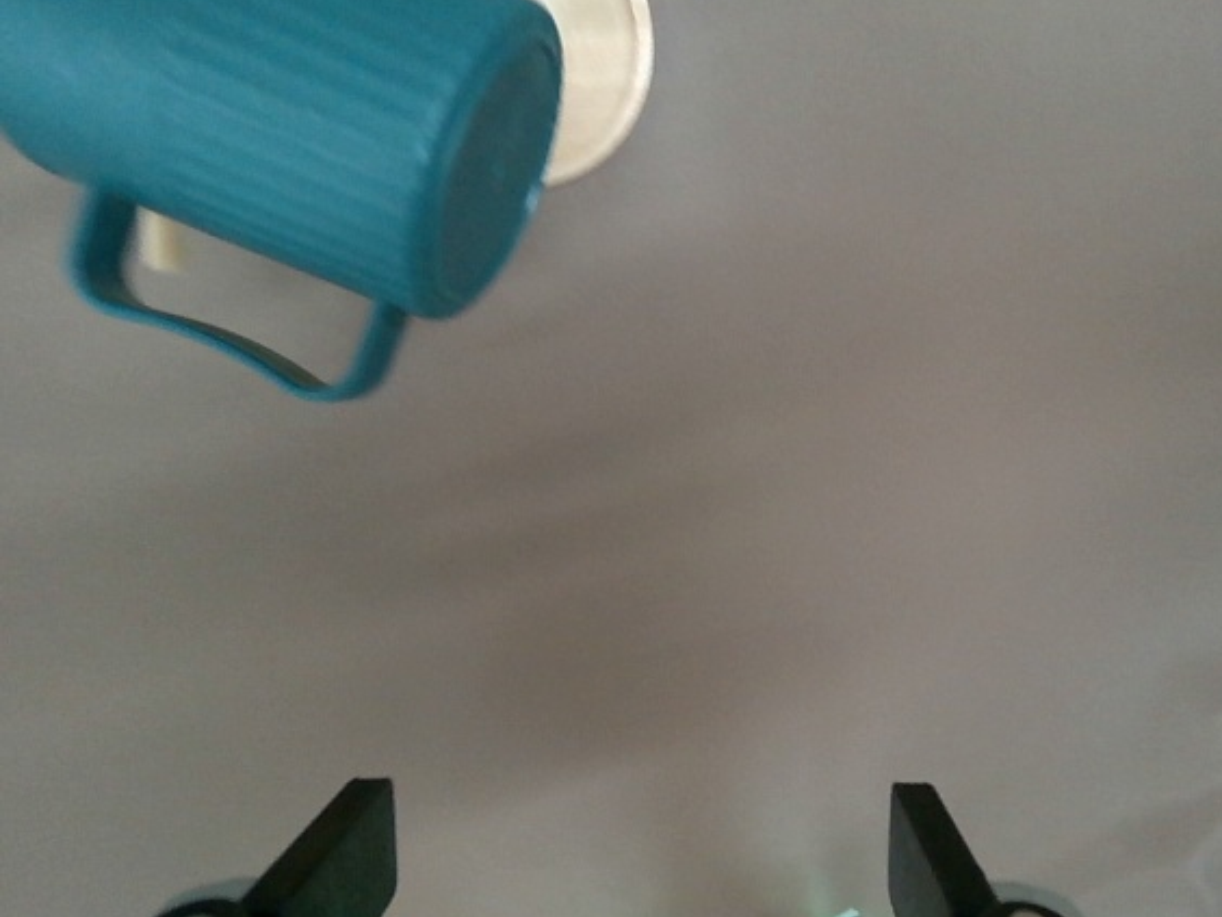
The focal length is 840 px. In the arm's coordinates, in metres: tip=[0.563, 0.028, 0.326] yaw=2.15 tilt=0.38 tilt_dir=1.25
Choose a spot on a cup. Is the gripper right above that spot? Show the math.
Cup: at (282, 135)
Going straight down, the gripper lands at: (533, 378)
Offset right in the image ≈ -0.055 m
Offset up in the image ≈ 0.122 m
Image right, in the arm's axes = (cos(yaw), sin(yaw)) = (cos(2.15), sin(2.15)) = (-0.547, 0.837)
Image up, in the arm's axes = (-sin(yaw), cos(yaw)) = (-0.837, -0.547)
Move = offset right × image right + offset up × image up = -0.055 × (-0.547, 0.837) + 0.122 × (-0.837, -0.547) = (-0.072, -0.113) m
Target = tip + move = (0.563, 0.028) + (-0.072, -0.113) = (0.491, -0.085) m
Distance to move = √((-0.072)² + (-0.113)²) = 0.134 m
Lined up (within 0.02 m)? 0.134 ≥ 0.02, so no
